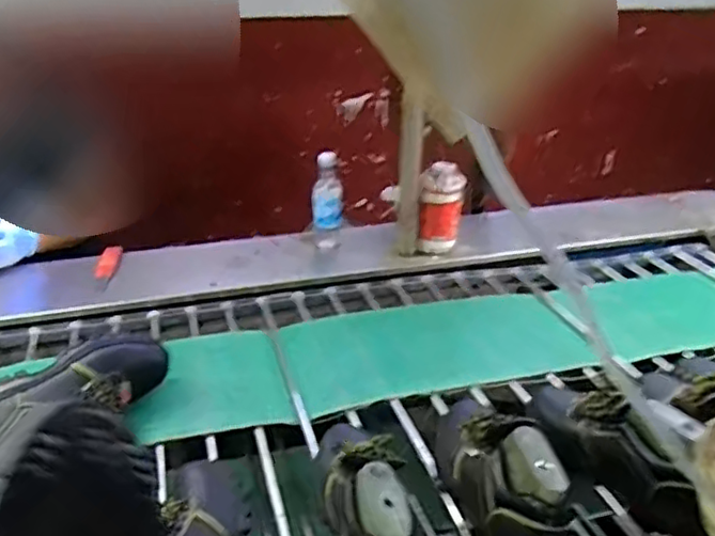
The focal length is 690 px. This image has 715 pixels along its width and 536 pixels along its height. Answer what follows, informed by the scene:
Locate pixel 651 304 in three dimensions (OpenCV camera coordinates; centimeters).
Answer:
(69.7, 8.7, 162.5)

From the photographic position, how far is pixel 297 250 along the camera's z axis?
1622 millimetres

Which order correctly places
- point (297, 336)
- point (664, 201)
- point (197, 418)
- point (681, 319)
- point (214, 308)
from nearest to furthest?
point (197, 418)
point (297, 336)
point (214, 308)
point (681, 319)
point (664, 201)

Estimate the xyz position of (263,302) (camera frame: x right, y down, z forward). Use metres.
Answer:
(-0.200, 0.074, 1.459)

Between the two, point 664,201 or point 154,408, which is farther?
point 664,201

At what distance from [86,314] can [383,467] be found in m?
0.825

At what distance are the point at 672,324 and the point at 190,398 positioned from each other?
111.1cm

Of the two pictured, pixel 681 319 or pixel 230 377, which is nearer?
pixel 230 377

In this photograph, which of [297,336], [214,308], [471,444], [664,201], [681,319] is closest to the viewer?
[471,444]

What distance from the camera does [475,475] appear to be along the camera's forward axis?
85.4 cm

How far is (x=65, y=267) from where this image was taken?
1.539 metres

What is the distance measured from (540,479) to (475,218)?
967 mm

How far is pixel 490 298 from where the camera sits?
5.068ft

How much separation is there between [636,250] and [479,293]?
0.483 metres

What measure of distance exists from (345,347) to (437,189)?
48.2cm

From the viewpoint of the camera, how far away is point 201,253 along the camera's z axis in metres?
1.610

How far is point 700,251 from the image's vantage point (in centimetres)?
176.2

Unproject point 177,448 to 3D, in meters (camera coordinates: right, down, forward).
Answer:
(-0.273, 0.275, 1.041)

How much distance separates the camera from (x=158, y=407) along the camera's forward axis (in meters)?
1.077

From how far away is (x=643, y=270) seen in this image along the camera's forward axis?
1677 mm

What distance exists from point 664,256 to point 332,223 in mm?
843

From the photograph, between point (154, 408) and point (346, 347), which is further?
point (346, 347)

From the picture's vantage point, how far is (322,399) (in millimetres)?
1132
